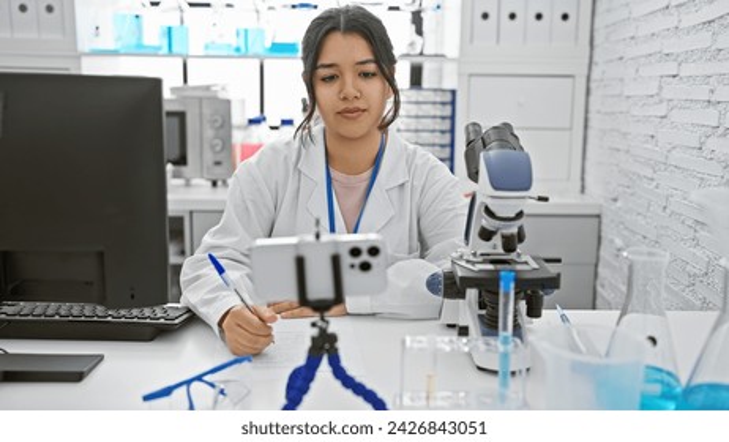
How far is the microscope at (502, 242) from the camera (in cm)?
105.2
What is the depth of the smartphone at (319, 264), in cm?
73.3
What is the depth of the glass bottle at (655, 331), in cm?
86.3
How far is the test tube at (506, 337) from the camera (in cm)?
83.6
